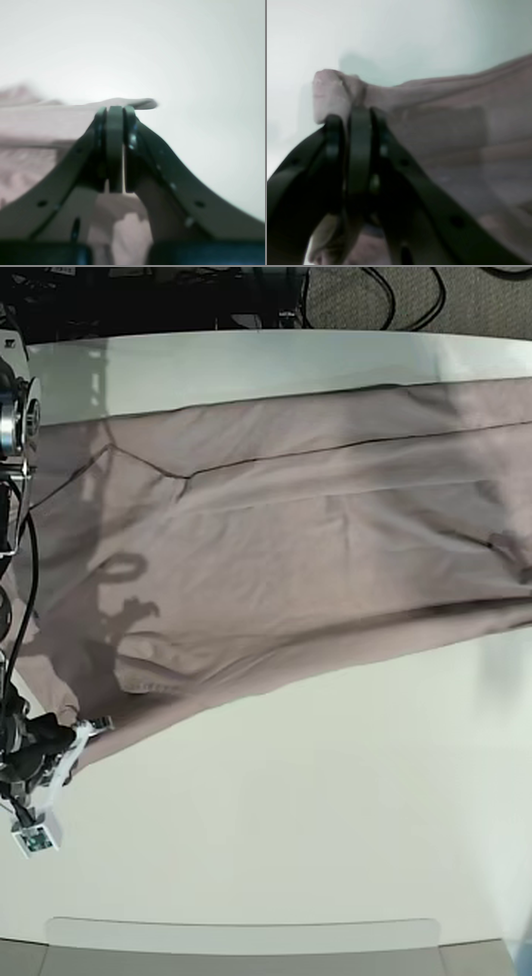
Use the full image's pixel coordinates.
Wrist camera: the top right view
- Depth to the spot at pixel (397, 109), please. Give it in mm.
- Its depth is about 138 mm.
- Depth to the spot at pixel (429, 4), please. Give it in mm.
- Its depth is about 140 mm.
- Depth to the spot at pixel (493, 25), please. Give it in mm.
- Its depth is about 149 mm.
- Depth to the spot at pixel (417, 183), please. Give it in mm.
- Its depth is about 79 mm.
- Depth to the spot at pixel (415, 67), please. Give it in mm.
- Its depth is about 142 mm.
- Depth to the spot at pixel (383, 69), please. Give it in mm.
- Its depth is about 138 mm.
